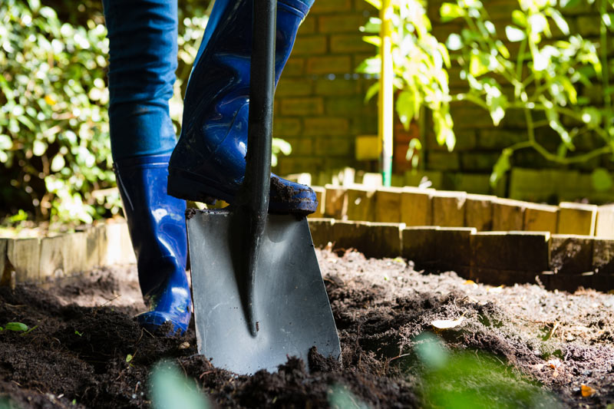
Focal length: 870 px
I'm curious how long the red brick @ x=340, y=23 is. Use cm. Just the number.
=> 20
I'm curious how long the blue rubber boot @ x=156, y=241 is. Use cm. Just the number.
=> 33
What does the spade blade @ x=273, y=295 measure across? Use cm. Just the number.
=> 23
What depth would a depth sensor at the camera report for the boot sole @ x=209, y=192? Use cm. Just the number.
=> 148
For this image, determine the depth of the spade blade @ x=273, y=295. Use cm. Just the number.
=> 140
